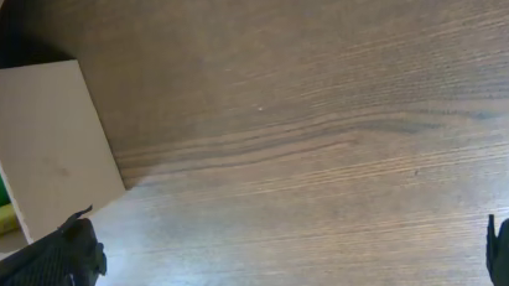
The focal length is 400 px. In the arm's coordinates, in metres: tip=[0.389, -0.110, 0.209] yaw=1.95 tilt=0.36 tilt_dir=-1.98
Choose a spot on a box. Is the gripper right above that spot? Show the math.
Box: at (35, 136)
Spot straight below the gripper: (373, 90)
Offset right in the picture ≈ -0.250 m
Offset up in the picture ≈ -0.039 m
Picture right, in the arm's axes = (cos(yaw), sin(yaw)) = (cos(1.95), sin(1.95)) = (-0.370, 0.929)
Picture up, in the arm's axes = (-sin(yaw), cos(yaw)) = (-0.929, -0.370)
Move = offset right × picture right + offset up × picture up = -0.250 × (-0.370, 0.929) + (-0.039) × (-0.929, -0.370) = (0.129, -0.218) m
Goal = tip + move = (0.389, -0.110) + (0.129, -0.218) = (0.518, -0.328) m
Distance to move = √(0.129² + (-0.218)²) = 0.253 m
Lined up (within 0.02 m)? 0.253 ≥ 0.02, so no
